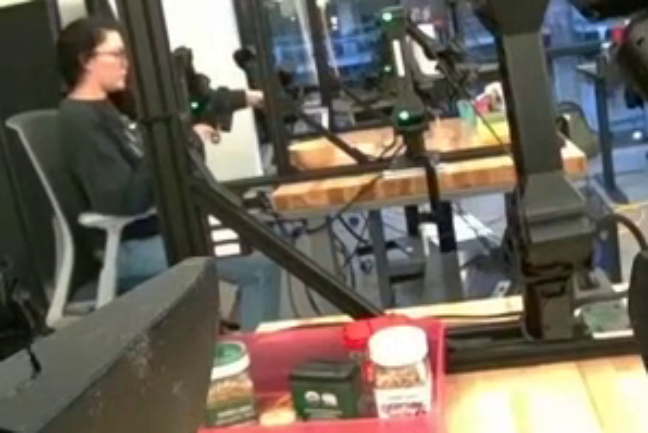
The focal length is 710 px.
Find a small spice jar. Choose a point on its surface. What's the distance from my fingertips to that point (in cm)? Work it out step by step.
Where the fingertips would meet: pixel (443, 295), depth ≈ 10.9 cm
Small spice jar: pixel (401, 342), depth ≈ 56.1 cm
Ahead = object depth − fingertip depth = 56.1 − 10.9 = 45.2 cm
Right of the fingertips ≈ 1.1 cm
Down from the fingertips ≈ 11.4 cm
Distance = √(ahead² + right² + down²) = √(45.2² + 1.1² + 11.4²) = 46.6 cm
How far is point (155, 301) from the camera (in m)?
0.088
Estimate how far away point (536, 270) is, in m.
0.686
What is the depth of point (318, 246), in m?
1.846
